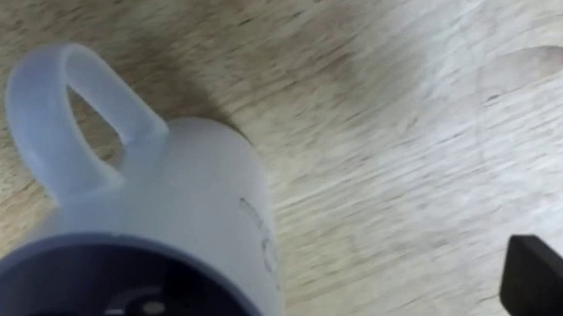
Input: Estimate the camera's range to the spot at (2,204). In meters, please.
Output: Depth: 0.262 m.
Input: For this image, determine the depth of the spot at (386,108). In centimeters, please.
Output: Depth: 24.5 cm.
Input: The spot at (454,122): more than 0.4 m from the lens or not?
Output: nope
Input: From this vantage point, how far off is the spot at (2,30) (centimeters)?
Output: Somewhere near 23.5 cm.
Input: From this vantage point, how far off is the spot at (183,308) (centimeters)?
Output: Estimated at 11.4 cm.
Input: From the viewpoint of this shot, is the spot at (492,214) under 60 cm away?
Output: yep
